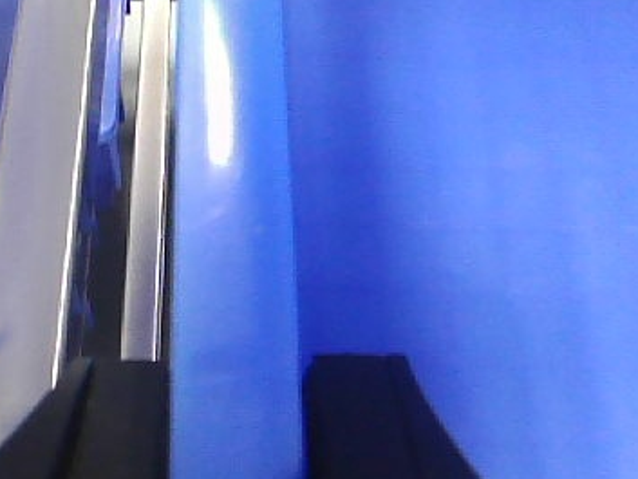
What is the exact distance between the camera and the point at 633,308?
0.295 m

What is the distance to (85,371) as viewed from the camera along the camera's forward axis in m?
0.106

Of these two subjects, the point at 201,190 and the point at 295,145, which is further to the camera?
the point at 295,145

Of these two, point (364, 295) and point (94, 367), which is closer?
point (94, 367)

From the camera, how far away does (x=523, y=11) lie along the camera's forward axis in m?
0.324

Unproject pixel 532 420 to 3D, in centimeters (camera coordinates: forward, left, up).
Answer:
(27.9, -6.2, -5.2)

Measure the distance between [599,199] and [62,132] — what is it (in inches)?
8.13

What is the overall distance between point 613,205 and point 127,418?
239 millimetres

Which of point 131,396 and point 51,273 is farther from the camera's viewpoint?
point 51,273

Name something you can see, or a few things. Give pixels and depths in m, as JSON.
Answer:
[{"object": "blue bin", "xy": [228, 125], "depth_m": 0.124}]

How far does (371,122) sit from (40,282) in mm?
137

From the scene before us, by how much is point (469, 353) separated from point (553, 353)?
0.026 m

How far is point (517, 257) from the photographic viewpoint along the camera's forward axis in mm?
296

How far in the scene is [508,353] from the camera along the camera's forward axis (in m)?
0.286

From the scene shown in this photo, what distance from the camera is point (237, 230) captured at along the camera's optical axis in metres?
0.117

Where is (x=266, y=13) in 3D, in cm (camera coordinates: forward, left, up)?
(13.8, 0.8, 3.5)

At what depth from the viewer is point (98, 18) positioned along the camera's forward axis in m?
0.391

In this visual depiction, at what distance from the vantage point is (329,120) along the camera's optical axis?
30.6 cm
